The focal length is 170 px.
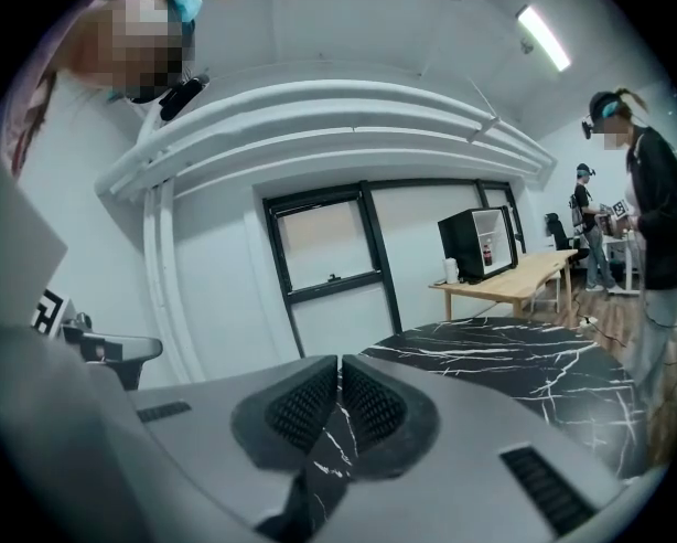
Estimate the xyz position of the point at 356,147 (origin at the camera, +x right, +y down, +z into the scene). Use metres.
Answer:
(0.149, -1.027, 1.187)

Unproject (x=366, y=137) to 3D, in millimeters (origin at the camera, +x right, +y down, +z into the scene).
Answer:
(227, -1093, 1132)

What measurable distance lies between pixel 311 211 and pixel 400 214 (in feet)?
2.854

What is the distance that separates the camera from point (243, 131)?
756 millimetres

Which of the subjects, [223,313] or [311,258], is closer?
[223,313]

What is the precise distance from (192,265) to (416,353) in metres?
1.481

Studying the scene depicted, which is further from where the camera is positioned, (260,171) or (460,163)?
(460,163)

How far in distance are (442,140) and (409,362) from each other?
1899mm

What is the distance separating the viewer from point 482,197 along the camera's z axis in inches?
66.14

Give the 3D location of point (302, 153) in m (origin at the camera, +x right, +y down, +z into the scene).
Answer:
(-0.282, -0.922, 1.134)

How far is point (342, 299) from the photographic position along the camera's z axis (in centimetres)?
146.1

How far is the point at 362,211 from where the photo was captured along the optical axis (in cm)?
149.3

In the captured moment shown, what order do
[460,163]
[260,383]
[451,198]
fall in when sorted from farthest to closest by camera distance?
[451,198] > [460,163] > [260,383]

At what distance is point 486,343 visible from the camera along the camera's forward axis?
1.282ft

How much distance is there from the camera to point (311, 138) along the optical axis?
1043 mm

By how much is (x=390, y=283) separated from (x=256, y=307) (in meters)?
1.123

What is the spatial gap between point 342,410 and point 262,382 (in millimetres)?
399

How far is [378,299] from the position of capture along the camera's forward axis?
4.961ft

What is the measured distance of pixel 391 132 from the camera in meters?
1.111

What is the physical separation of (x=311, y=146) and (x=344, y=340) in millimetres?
1677

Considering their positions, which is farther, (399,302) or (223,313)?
(399,302)

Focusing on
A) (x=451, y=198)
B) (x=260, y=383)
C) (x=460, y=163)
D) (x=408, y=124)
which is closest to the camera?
(x=260, y=383)

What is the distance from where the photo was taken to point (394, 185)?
60.51 inches
